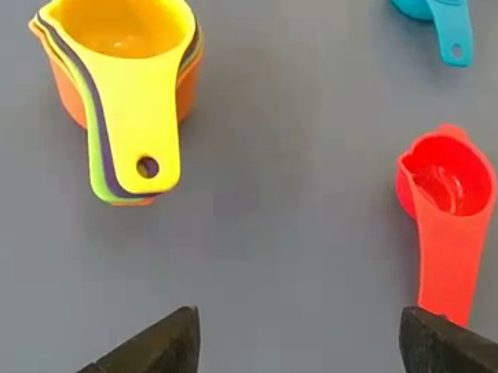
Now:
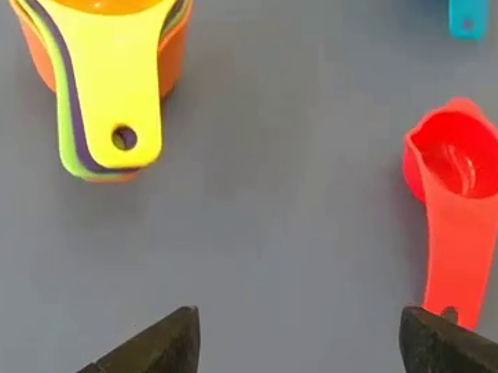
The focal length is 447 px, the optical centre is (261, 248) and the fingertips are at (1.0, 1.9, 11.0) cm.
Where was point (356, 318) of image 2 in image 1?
[355, 324]
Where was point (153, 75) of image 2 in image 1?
[172, 109]
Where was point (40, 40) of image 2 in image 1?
[71, 80]
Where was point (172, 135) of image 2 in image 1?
[187, 158]
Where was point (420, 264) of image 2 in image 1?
[413, 275]
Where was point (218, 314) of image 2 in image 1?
[222, 320]
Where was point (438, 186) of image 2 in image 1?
[428, 204]
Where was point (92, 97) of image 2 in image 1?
[118, 130]
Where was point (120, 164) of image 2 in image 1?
[144, 190]
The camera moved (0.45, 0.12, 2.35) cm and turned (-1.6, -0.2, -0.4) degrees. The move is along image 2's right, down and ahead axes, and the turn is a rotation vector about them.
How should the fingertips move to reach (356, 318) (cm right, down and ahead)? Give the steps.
Same point in image 1: (355, 324)
Lens distortion: small
With the camera's turn undone = (355, 324) rotated by (1.6, 0.2, 0.4) degrees = (356, 312)
Disparity in y = 312 - 318 = -6 px, too small to triangulate
Depth ≈ 23.2 cm
Right of the camera = (x - centre x) × depth / focal length = (356 - 261) × 23.2 / 447 = 4.9 cm
Down from the camera = (y - centre y) × depth / focal length = (318 - 248) × 23.2 / 447 = 3.6 cm
From the fingertips = (right, down, depth) - fingertips = (4.9, 3.6, 23.2) - (1.0, 1.9, 11.0) = (3.9, 1.7, 12.2) cm
Between the fingers? no
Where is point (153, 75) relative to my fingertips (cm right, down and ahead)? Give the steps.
Same point in image 1: (172, 109)
Lens distortion: small
With the camera's turn undone = (172, 109) rotated by (1.6, 0.2, 0.4) degrees = (174, 95)
Disparity in x = 174 - 153 = 21 px
Pixels from centre = 174 - 261 = -87 px
Depth = (focal length × move right - pixels from centre × move ahead) / disparity = (447 × 0.45 - (-87) × 2.35) / 21 = (201.15 - (-204.45)) / 21 = 405.6 / 21 = 19.3 cm
Right of the camera = (x - centre x) × depth / focal length = (153 - 261) × 19.3 / 447 = -4.7 cm
Down from the camera = (y - centre y) × depth / focal length = (75 - 248) × 19.3 / 447 = -7.5 cm
From the fingertips = (right, down, depth) - fingertips = (-4.7, -7.5, 19.3) - (1.0, 1.9, 11.0) = (-5.7, -9.4, 8.3) cm
Between the fingers? no
